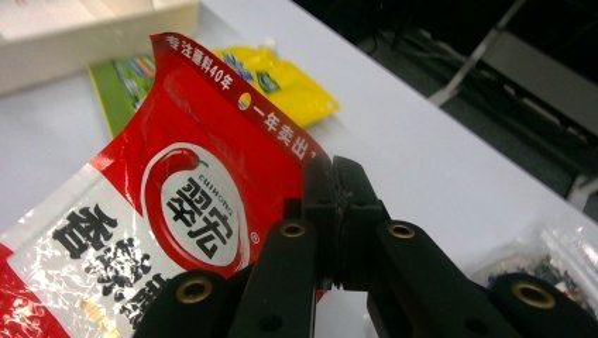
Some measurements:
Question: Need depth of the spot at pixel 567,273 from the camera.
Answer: Approximately 281 mm.

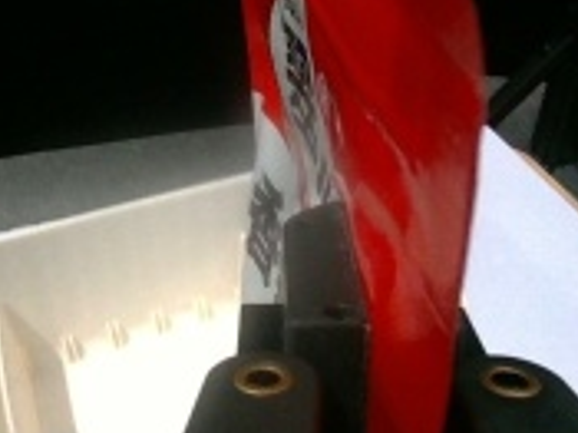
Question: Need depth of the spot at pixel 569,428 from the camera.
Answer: Approximately 66 mm.

